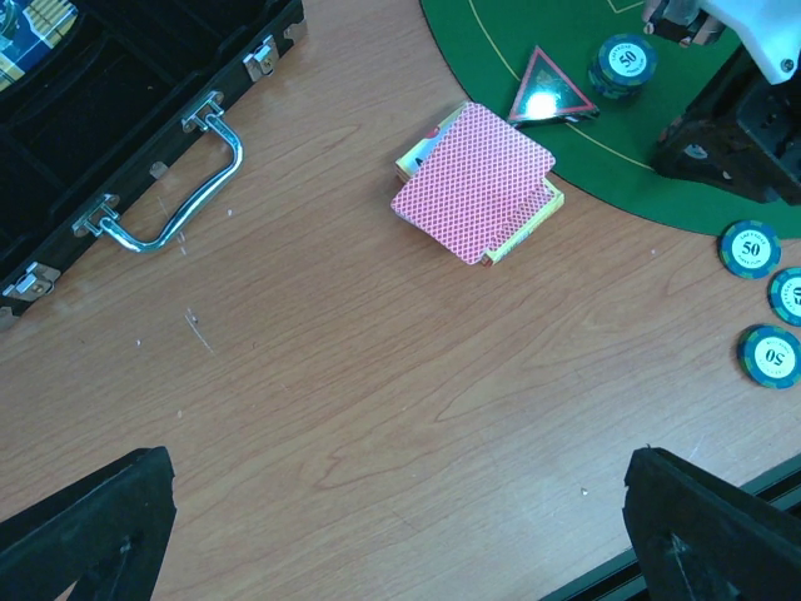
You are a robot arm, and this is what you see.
Prompt: If this image had been mistakenly mirrored left-to-right, on which side of the triangle would the blue chip seen at (749, 243) appear, right or left?
A) right
B) left
Response: B

Prompt: Were the photo reflected across its vertical midline, where would the blue chip seen at (749, 243) end up, right or left?
A) left
B) right
Response: A

